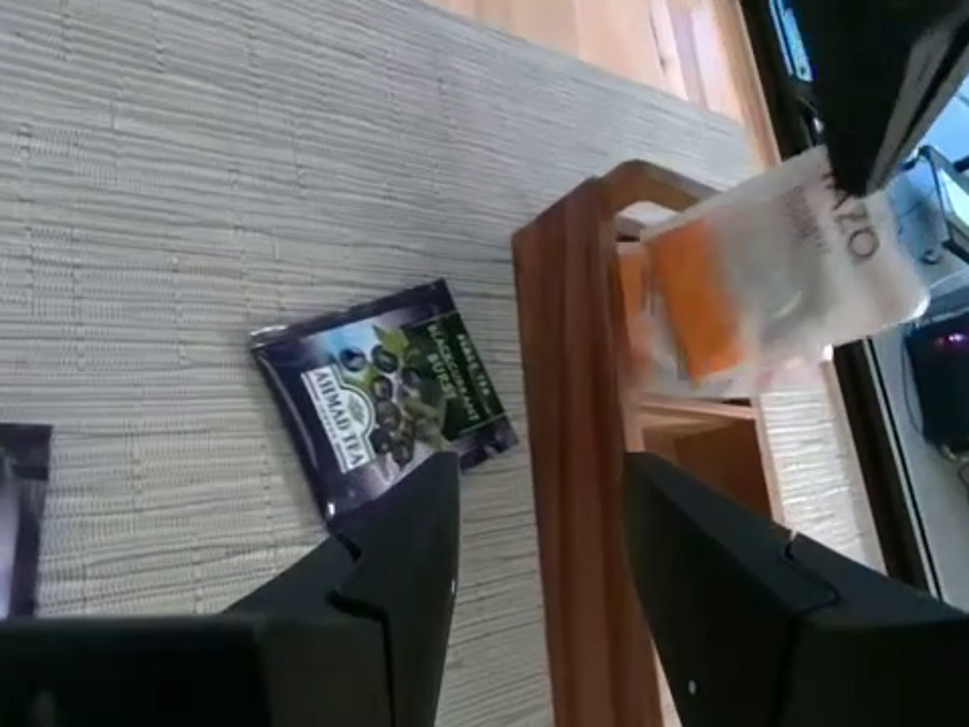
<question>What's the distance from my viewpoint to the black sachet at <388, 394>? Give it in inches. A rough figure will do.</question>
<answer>8 inches.</answer>
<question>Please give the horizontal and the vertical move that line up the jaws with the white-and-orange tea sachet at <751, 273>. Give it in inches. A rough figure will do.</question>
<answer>Right by 3 inches; up by 0 inches.</answer>
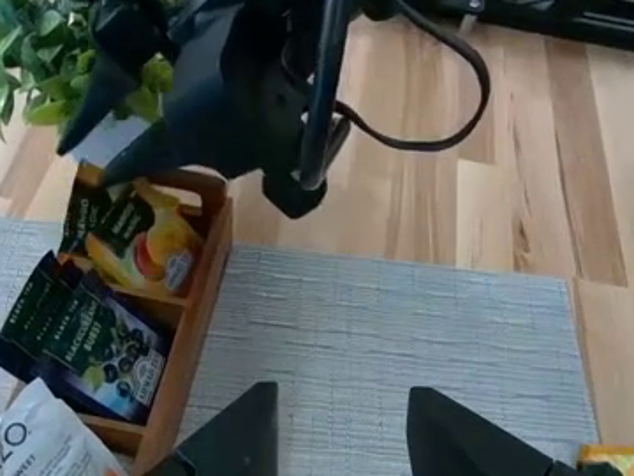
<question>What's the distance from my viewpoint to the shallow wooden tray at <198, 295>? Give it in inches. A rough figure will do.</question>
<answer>13 inches.</answer>
